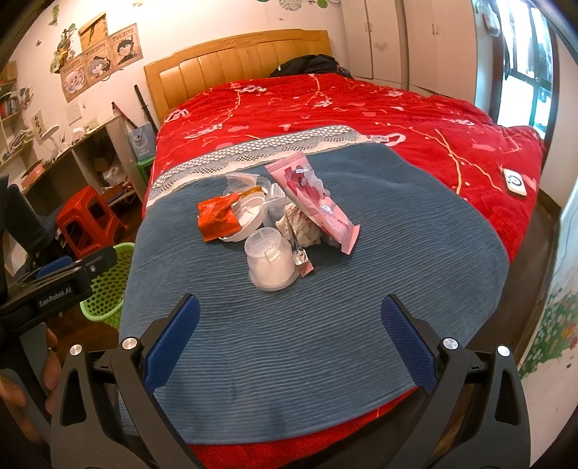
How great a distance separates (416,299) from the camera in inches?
7.90

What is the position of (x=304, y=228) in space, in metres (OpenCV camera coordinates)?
(0.016, -0.005, 0.261)

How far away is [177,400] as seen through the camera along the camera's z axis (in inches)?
6.18

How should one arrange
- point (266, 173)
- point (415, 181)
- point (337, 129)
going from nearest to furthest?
1. point (415, 181)
2. point (266, 173)
3. point (337, 129)

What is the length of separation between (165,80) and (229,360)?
199.7cm

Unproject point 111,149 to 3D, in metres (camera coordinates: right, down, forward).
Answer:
(-1.473, -0.682, 1.292)

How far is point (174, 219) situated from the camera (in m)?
0.40

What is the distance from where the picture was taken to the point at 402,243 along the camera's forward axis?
0.26m

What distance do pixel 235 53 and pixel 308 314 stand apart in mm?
2057

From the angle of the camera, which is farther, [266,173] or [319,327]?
[266,173]

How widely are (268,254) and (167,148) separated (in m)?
0.88

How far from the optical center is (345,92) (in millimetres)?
1160

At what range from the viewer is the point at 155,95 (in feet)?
4.32

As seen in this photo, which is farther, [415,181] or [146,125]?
[146,125]

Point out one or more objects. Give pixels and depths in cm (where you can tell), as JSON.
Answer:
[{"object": "red wrapper", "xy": [219, 217], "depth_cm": 32.0}, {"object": "pink wrapper", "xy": [316, 200]}, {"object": "green mesh bin", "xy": [108, 285]}, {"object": "crumpled tissue", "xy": [302, 227], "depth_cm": 26.2}, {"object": "clear plastic cup", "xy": [271, 260]}, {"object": "red cover", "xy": [361, 108], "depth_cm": 82.7}]

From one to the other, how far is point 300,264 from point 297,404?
152 mm

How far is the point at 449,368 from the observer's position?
0.161ft

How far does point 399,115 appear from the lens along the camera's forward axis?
2.401 feet
